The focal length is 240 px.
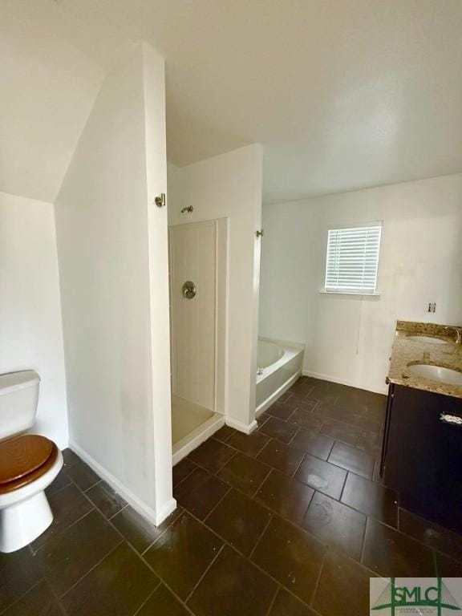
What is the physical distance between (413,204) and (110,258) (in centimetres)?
296

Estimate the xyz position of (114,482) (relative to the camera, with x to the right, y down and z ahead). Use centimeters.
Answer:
(-76, 114, 156)

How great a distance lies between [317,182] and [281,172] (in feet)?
1.58

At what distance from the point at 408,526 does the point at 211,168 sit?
2843mm

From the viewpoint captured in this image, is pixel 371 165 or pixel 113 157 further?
pixel 371 165

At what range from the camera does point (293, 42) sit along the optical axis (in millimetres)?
1031

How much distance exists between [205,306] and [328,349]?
1851 mm

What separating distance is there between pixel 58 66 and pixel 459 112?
2215 mm

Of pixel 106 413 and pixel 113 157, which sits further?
pixel 106 413

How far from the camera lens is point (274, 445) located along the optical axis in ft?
6.51

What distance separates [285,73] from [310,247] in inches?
86.0

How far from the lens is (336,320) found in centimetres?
309

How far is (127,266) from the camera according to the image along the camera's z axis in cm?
126

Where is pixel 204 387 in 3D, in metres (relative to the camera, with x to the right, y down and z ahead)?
(-0.27, 0.80, 2.41)

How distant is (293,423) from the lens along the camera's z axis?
2.29m

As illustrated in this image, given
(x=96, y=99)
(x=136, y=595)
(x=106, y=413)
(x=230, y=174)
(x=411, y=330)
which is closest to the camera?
(x=136, y=595)

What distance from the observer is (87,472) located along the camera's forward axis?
170 cm

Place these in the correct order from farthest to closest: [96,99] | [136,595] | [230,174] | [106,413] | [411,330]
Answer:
[411,330] > [230,174] > [106,413] > [96,99] > [136,595]

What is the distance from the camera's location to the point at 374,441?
2.06 meters

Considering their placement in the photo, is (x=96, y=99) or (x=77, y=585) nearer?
(x=77, y=585)

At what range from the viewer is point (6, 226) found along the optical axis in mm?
1518

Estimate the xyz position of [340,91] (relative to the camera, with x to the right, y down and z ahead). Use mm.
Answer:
(597, -1179, 1310)

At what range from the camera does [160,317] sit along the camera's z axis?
1.23m
